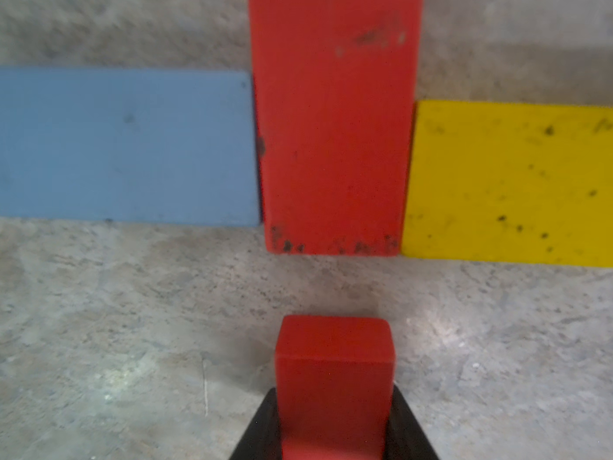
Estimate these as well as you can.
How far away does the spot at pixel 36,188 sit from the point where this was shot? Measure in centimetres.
The spot at pixel 36,188 sits about 6.8 cm away.
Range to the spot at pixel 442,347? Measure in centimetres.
The camera is 8.3 cm from the spot at pixel 442,347.
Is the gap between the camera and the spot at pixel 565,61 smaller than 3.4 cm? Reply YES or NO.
NO
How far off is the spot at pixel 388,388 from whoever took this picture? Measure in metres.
It's roughly 0.070 m from the lens.
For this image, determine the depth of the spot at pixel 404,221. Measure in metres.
Approximately 0.059 m.
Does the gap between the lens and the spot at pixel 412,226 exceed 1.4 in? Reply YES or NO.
YES
